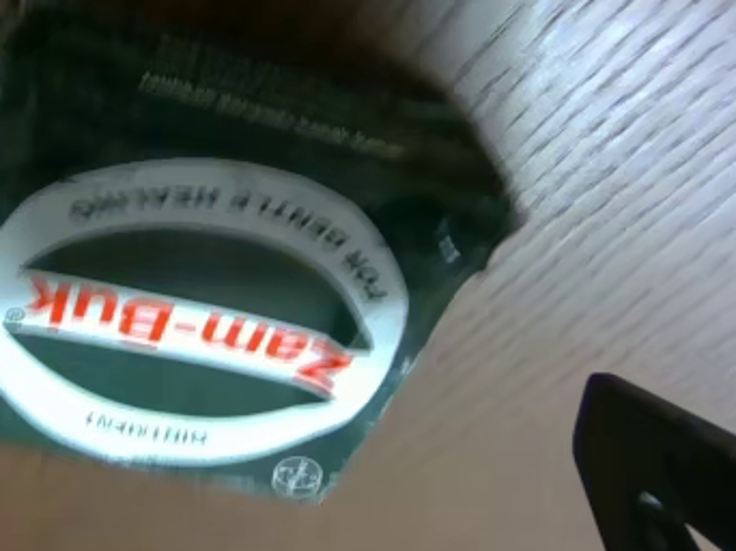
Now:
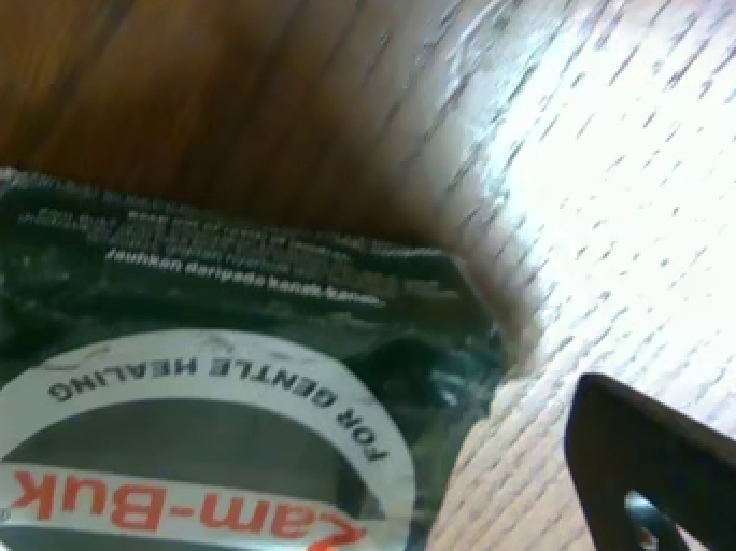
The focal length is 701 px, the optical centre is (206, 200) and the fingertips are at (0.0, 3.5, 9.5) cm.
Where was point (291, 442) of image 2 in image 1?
[297, 275]
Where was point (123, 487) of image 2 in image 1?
[133, 300]
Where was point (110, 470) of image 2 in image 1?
[123, 284]
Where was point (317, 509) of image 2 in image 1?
[311, 335]
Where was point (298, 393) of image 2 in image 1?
[311, 230]
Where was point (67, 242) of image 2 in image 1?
[102, 61]
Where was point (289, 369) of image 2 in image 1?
[307, 207]
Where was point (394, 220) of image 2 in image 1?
[422, 74]
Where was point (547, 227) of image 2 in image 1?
[573, 95]
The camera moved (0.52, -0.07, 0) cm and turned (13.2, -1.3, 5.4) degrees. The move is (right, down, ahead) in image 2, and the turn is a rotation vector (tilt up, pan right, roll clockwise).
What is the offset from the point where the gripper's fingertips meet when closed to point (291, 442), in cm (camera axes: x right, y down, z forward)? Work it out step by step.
Match in image 1: (297, 275)
Lens distortion: small
Without the rotation = (297, 275) rotated by (-13.2, 1.3, -5.4) degrees = (333, 435)
Shift in x = 333 - 291 = 42 px
Pixels from centre = 333 - 206 = 127 px
Depth = (focal length * move right - pixels from centre * move ahead) / shift = (701 * 0.52 - 127 * 0) / 42 = (364.52 - 0) / 42 = 364.52 / 42 = 8.7 cm
Right of the camera = (x - centre x) * depth / focal length = (291 - 206) * 8.7 / 701 = 1.1 cm
Down from the camera = (y - centre y) * depth / focal length = (442 - 200) * 8.7 / 701 = 3.0 cm
Offset = (right, down, depth) - fingertips = (1.1, 3.0, 8.7) - (0.0, 3.5, 9.5) = (1.1, -0.5, -0.8) cm
If I closed now, would that point be between the fingertips? yes
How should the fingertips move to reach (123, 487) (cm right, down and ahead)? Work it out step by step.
Match in image 1: (133, 300)
Lens distortion: small
Without the rotation = (133, 300) rotated by (-13.2, 1.3, -5.4) degrees = (163, 479)
Shift in x = 163 - 123 = 40 px
Pixels from centre = 163 - 206 = -43 px
Depth = (focal length * move right - pixels from centre * move ahead) / shift = (701 * 0.52 - (-43) * 0) / 40 = (364.52 - 0) / 40 = 364.52 / 40 = 9.1 cm
Right of the camera = (x - centre x) * depth / focal length = (123 - 206) * 9.1 / 701 = -1.1 cm
Down from the camera = (y - centre y) * depth / focal length = (487 - 200) * 9.1 / 701 = 3.7 cm
Offset = (right, down, depth) - fingertips = (-1.1, 3.7, 9.1) - (0.0, 3.5, 9.5) = (-1.1, 0.2, -0.4) cm
If I closed now, would that point be between the fingertips? yes
